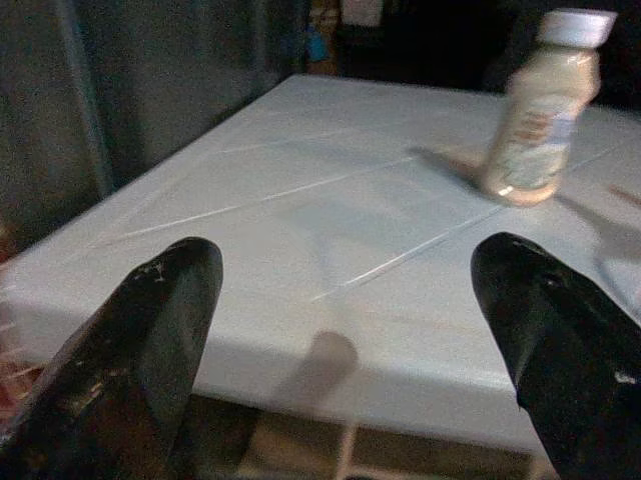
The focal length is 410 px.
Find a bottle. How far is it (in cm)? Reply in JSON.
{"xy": [535, 119], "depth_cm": 28.2}
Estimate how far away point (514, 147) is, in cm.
29.6
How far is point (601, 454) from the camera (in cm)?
6.1
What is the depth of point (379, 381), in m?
0.169
